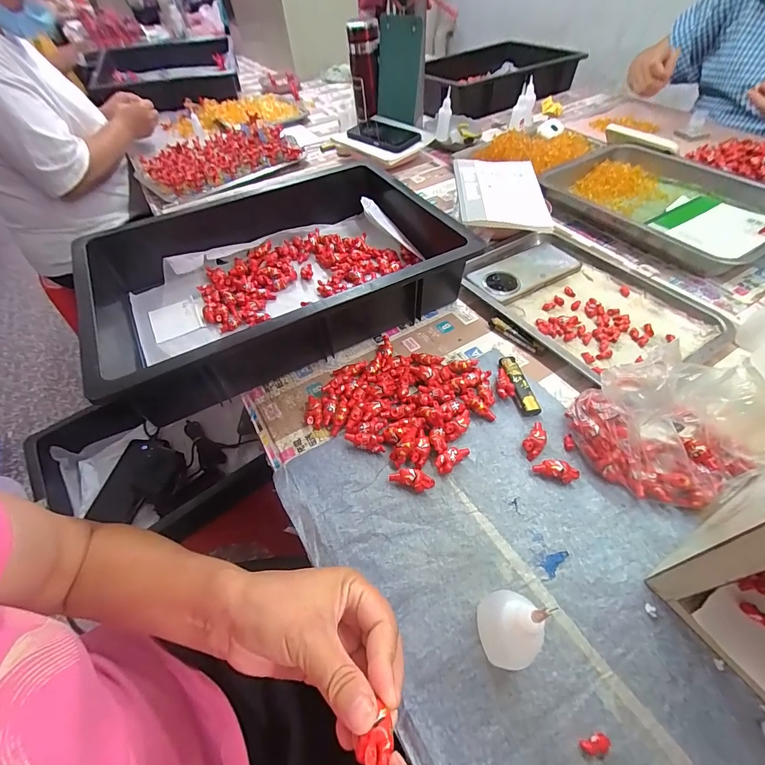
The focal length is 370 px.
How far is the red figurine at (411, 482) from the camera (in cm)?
35.8
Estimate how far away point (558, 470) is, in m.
0.35
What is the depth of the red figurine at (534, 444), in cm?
38.0
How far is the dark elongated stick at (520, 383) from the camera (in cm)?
42.5
